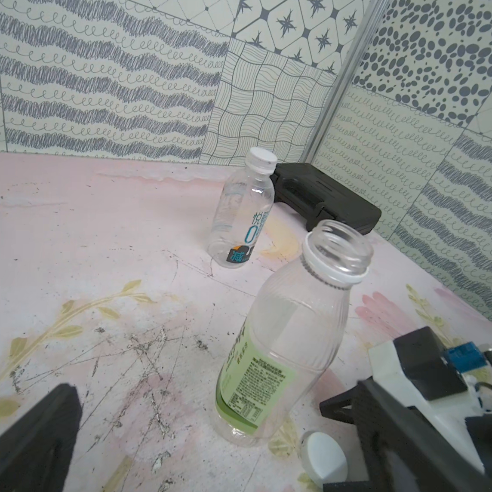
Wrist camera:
Input: After img = np.fliplr(img), which side of the round white plastic cap at column 323, row 457 is the taller bottle at column 245, row 202 on, right or left?
Output: right
Input: If this photo were printed on thin paper and held up to a light, would the round white plastic cap at column 323, row 457 look to the right or left of the taller bottle at column 245, row 202 when seen from the front?
Output: right
Input: After exchanging the positions of the round white plastic cap at column 323, row 457 and the taller bottle at column 245, row 202, would the camera see the taller bottle at column 245, row 202 as the nearer of the two?
Output: yes
Input: If you spun the picture half a turn, which of the round white plastic cap at column 323, row 457 or the taller bottle at column 245, row 202 would sit lower in the frame?
Output: the taller bottle
